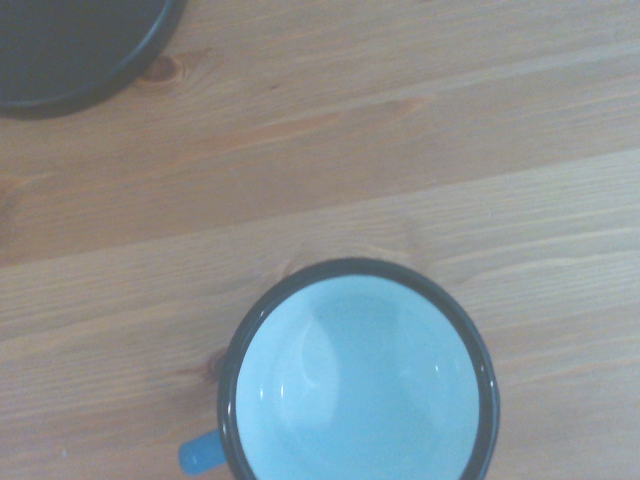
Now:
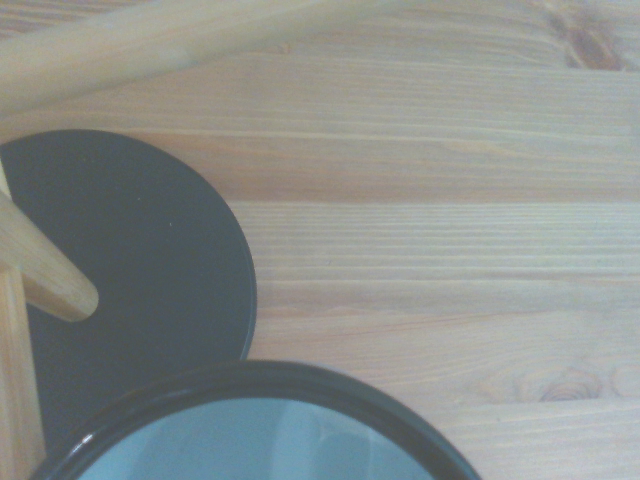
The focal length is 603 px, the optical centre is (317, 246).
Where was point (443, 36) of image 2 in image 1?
out of view
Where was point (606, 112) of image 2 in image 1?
out of view
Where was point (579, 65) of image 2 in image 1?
out of view
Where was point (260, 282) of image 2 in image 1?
out of view
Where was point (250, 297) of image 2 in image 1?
out of view
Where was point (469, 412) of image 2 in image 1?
[405, 13]
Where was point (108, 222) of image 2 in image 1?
out of view
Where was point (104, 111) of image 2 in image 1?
out of view
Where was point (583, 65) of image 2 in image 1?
out of view
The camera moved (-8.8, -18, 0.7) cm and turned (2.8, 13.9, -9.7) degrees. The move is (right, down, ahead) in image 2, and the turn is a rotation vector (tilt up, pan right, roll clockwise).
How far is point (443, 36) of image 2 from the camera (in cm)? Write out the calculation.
In image 1: out of view, so can't triangulate
Depth ≈ 34.6 cm
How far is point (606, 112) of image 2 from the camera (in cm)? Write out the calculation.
In image 1: out of view, so can't triangulate
Depth ≈ 35.5 cm
